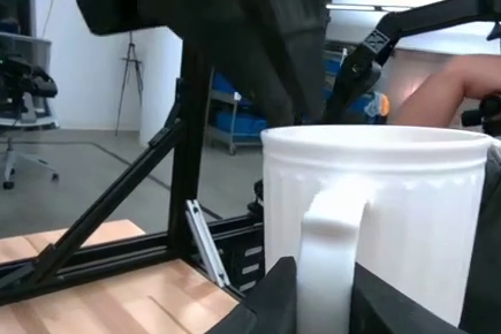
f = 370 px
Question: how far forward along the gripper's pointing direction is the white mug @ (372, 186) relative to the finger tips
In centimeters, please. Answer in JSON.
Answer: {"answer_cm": 0.6}

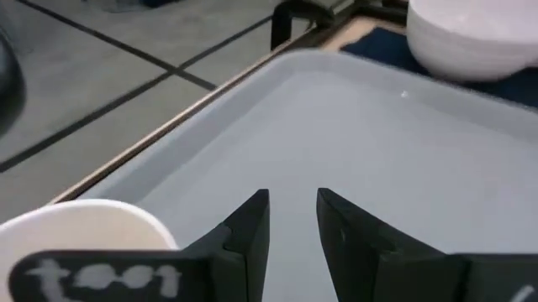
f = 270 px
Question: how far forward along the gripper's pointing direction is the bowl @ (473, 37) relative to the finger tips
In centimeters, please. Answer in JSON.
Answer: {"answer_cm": 17.8}

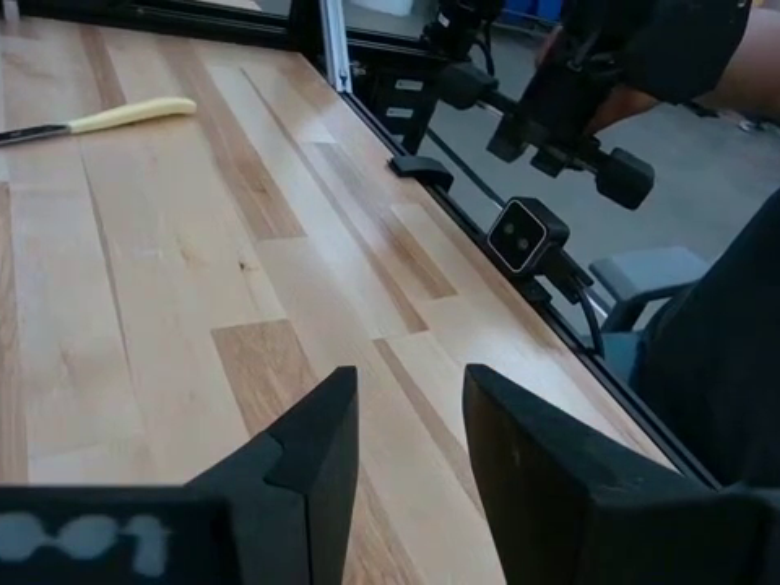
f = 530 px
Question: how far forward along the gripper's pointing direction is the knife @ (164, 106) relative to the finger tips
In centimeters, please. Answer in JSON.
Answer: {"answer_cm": 36.5}

